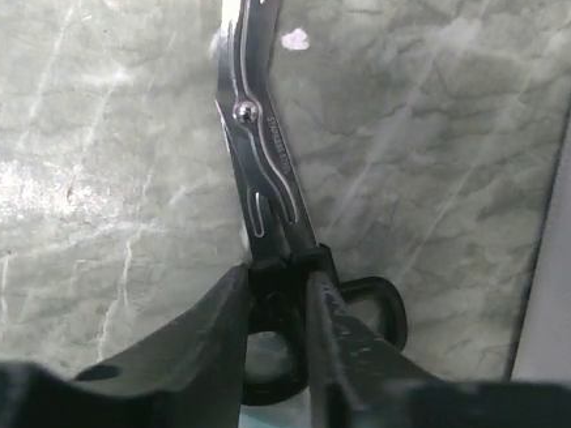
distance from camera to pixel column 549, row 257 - 15.2 cm.
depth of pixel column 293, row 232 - 14.7 cm.
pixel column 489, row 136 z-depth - 15.0 cm.
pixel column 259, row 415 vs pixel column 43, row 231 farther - Pixel column 259, row 415.
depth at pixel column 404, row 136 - 14.7 cm.
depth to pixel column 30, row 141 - 13.5 cm.
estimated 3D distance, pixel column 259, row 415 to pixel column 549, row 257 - 10.3 cm.
